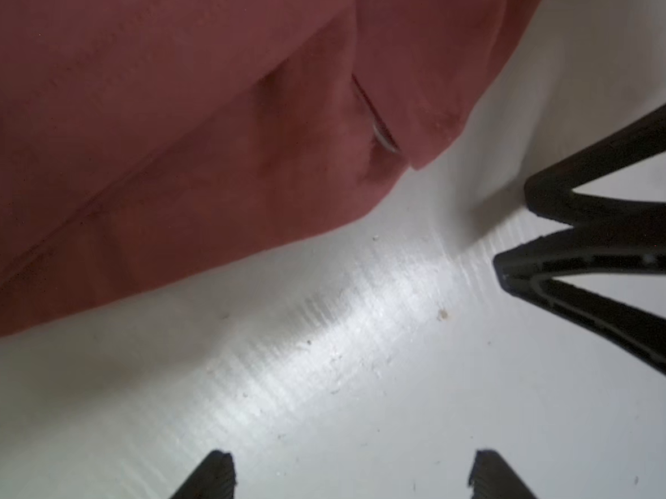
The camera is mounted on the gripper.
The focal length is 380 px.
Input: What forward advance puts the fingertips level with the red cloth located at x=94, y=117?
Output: around 32mm
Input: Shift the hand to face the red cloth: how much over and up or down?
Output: 60mm to the left, 75mm up
